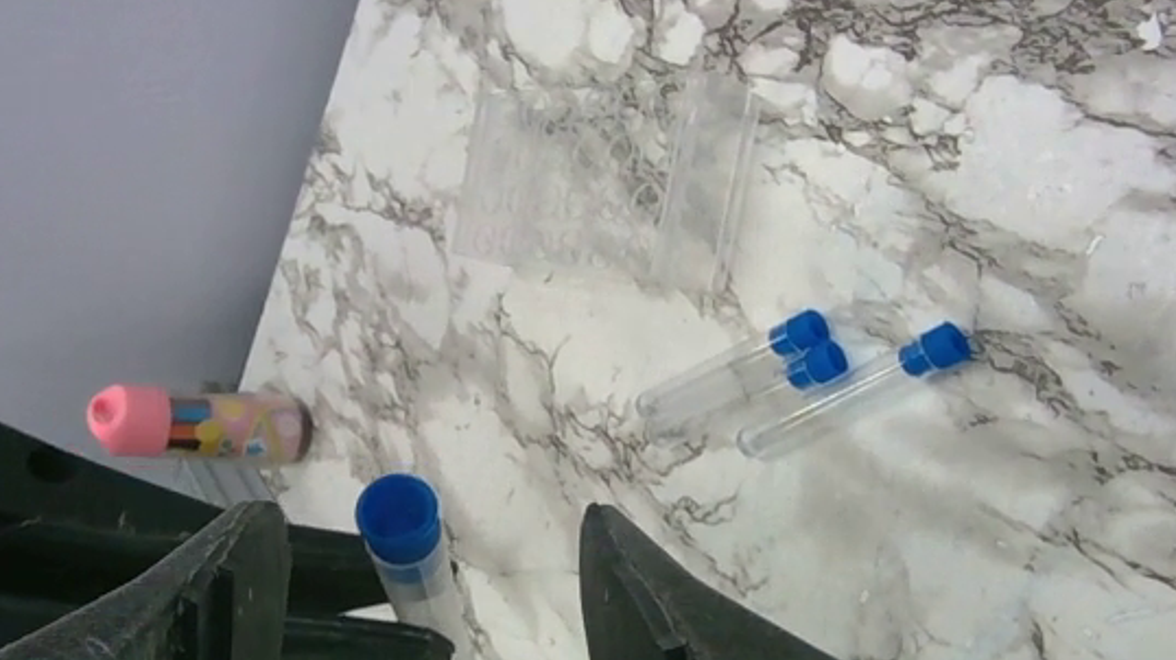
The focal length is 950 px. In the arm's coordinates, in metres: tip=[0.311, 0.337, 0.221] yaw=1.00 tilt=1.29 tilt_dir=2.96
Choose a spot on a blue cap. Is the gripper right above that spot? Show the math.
Blue cap: pixel (398, 503)
Where the gripper would land: (1016, 556)
Error right in the picture ≈ -0.007 m
Error up in the picture ≈ 0.004 m
Picture right, in the arm's axes = (cos(yaw), sin(yaw)) = (cos(1.00), sin(1.00)) = (0.540, 0.841)
Picture up, in the arm's axes = (-sin(yaw), cos(yaw)) = (-0.841, 0.540)
Move = error right · picture right + error up · picture up = -0.007 · (0.540, 0.841) + 0.004 · (-0.841, 0.540) = (-0.007, -0.004) m
New position = tip + move = (0.311, 0.337) + (-0.007, -0.004) = (0.304, 0.333) m
Length of the move = √((-0.007)² + (-0.004)²) = 0.008 m
Lined up (within 0.02 m)? 0.008 < 0.02, so yes
